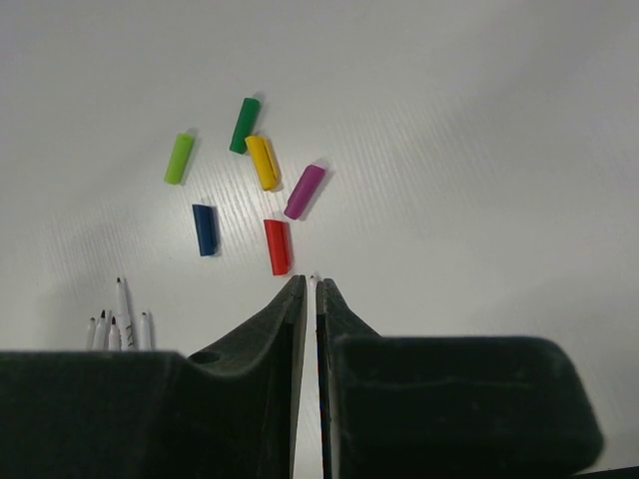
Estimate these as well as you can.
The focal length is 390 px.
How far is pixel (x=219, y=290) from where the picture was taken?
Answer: 12 in.
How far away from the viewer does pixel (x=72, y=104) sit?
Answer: 14 in.
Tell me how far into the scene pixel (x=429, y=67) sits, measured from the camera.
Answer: 10 in.
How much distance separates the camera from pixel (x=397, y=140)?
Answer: 10 in.
